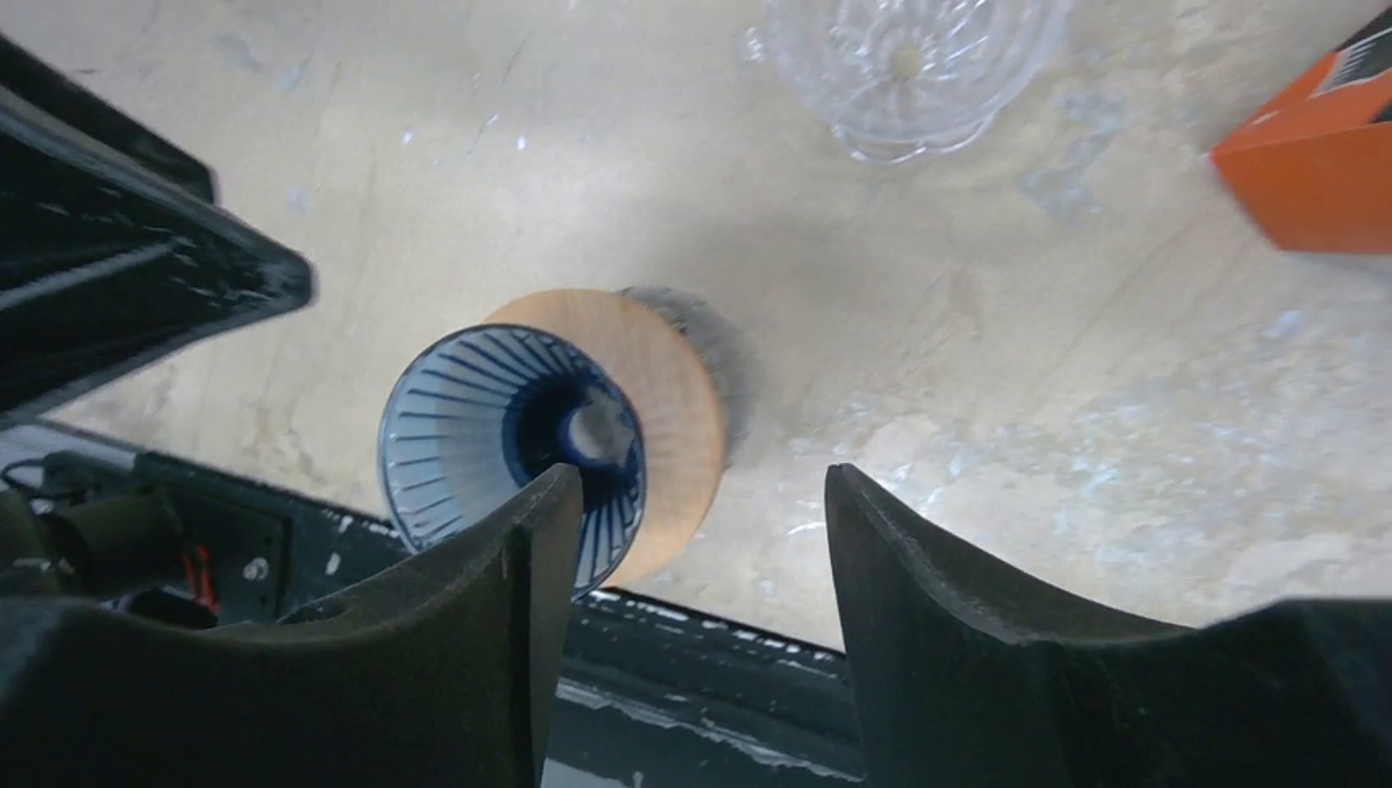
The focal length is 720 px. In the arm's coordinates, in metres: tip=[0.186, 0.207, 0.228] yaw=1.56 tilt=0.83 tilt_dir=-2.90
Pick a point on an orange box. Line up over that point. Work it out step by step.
Orange box: pixel (1302, 163)
Where the gripper would land: (820, 394)
Error right in the image ≈ 0.175 m
Error up in the image ≈ 0.091 m
Image right, in the arm's axes = (cos(yaw), sin(yaw)) = (cos(1.56), sin(1.56)) = (0.011, 1.000)
Image up, in the arm's axes = (-sin(yaw), cos(yaw)) = (-1.000, 0.011)
Move = error right × image right + error up × image up = 0.175 × (0.011, 1.000) + 0.091 × (-1.000, 0.011) = (-0.089, 0.176) m
Goal = tip + move = (0.186, 0.207) + (-0.089, 0.176) = (0.097, 0.383) m
Length of the move = √((-0.089)² + 0.176²) = 0.197 m
Lined up before moving (within 0.02 m)? 0.197 ≥ 0.02, so no
